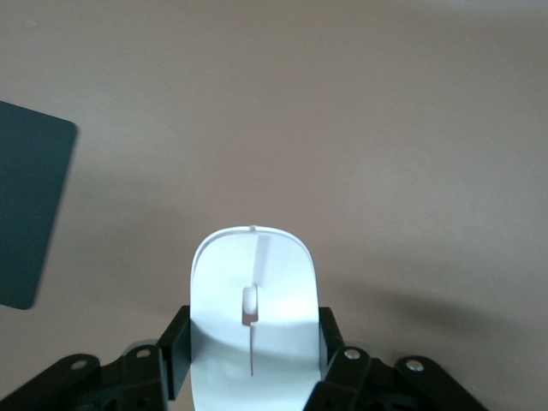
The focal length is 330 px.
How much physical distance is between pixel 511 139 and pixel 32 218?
52.1 cm

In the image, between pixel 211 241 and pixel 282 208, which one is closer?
pixel 211 241

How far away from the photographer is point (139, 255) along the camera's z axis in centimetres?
35.4

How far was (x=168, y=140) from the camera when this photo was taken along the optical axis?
1.145 feet

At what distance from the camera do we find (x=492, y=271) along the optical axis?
0.363m

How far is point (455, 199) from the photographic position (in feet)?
1.176

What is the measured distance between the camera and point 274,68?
0.348 meters

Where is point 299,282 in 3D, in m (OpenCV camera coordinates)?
(0.009, 0.030, 0.135)

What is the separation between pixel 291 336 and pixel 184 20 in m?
0.340

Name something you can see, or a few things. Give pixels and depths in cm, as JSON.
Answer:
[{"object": "white mouse", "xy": [253, 318], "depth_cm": 13.3}]

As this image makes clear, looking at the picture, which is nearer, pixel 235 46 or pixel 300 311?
pixel 300 311

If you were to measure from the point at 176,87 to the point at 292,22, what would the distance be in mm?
139

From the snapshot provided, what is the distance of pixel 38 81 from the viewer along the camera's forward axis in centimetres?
34.3

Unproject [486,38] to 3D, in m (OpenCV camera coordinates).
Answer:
(0.224, -0.183, 0.351)

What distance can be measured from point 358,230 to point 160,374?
287mm

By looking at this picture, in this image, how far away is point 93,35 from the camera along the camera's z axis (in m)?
0.342

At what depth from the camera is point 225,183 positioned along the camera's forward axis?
352mm

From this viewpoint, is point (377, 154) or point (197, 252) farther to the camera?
point (377, 154)
